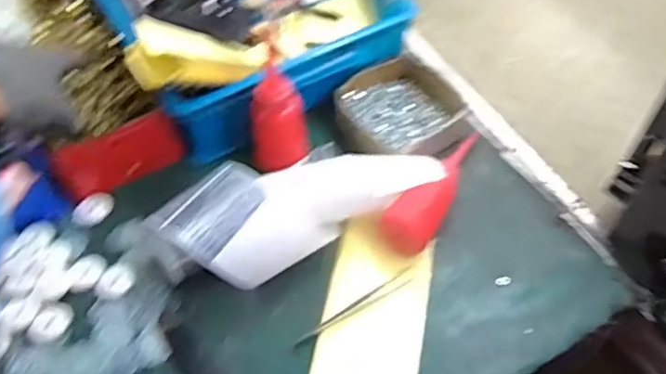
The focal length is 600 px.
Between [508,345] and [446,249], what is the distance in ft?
0.360

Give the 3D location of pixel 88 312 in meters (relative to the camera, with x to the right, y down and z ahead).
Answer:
(-0.201, 0.105, 0.537)

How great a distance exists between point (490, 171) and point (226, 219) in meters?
0.274

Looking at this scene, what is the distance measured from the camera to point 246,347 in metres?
0.513

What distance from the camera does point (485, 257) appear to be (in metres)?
0.555

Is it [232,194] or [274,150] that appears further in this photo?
[274,150]

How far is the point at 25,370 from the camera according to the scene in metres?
0.507

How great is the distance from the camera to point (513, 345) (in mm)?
496

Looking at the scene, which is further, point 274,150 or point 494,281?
point 274,150

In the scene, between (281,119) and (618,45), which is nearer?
(281,119)

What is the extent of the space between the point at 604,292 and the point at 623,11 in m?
0.457

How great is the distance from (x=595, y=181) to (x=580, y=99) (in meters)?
0.129

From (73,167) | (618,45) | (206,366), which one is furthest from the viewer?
(618,45)

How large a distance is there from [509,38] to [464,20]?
7.0cm

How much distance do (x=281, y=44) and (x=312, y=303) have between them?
291 millimetres

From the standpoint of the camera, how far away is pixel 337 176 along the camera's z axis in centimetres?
53.6

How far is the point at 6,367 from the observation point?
505 millimetres

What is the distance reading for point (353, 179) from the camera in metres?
0.539

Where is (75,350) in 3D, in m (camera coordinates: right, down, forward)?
(-0.204, 0.132, 0.518)

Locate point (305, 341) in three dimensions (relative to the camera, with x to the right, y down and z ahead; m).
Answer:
(-0.021, 0.130, 0.514)

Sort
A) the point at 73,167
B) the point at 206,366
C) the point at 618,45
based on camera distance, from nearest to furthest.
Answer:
the point at 206,366 → the point at 73,167 → the point at 618,45

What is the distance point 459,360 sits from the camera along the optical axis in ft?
1.622

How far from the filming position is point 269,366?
0.502 metres
